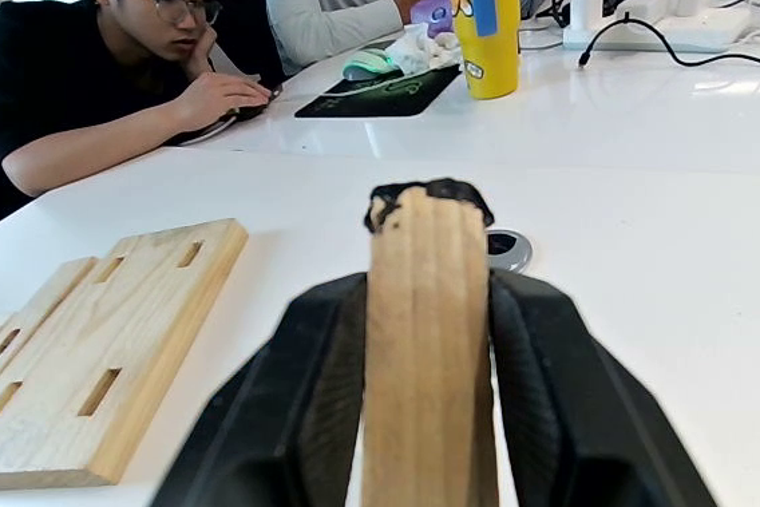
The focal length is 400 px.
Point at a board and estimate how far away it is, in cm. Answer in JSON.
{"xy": [78, 383], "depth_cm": 28.0}
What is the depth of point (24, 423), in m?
0.264
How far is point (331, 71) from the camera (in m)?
0.836
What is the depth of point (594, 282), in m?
0.271
